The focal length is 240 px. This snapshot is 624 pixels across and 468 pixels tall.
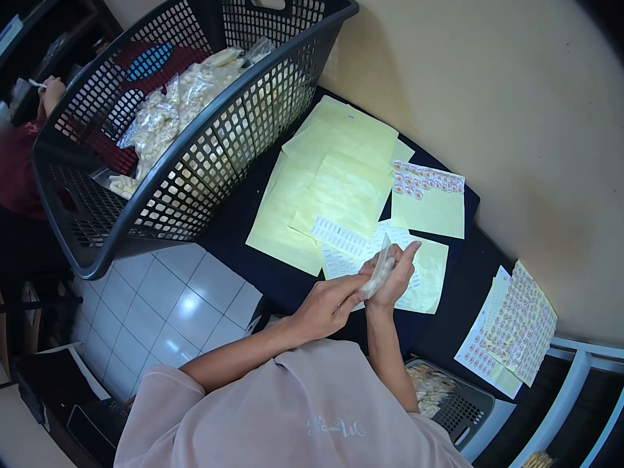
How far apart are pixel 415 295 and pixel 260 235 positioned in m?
0.361

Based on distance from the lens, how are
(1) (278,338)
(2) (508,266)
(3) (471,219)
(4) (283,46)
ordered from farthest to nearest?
(2) (508,266)
(3) (471,219)
(1) (278,338)
(4) (283,46)

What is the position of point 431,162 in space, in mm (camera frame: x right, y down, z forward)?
(305, -184, 538)

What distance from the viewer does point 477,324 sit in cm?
55.9

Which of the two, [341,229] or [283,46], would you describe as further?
[341,229]

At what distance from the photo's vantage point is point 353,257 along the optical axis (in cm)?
49.9

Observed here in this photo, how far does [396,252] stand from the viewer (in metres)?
0.349

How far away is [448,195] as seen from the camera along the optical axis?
0.529m

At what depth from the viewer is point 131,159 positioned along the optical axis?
0.487 metres

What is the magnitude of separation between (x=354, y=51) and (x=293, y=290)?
529mm

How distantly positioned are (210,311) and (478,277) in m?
1.402

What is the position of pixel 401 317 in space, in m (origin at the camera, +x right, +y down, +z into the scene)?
(0.203, 0.185, 0.490)

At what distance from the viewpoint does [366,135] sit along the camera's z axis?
54.6cm

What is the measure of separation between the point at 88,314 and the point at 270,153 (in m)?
2.140

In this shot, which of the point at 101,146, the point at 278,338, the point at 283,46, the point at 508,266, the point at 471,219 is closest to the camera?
the point at 283,46

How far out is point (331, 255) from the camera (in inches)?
19.49

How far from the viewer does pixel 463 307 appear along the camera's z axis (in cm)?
53.0

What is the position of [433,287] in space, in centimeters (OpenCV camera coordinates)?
(28.1, 12.0, 49.2)

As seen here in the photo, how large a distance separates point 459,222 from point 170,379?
26.67 inches

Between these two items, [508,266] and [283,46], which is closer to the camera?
[283,46]

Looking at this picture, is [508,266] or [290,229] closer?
[290,229]

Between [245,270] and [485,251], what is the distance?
0.659 m

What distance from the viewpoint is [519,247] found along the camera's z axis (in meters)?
0.584
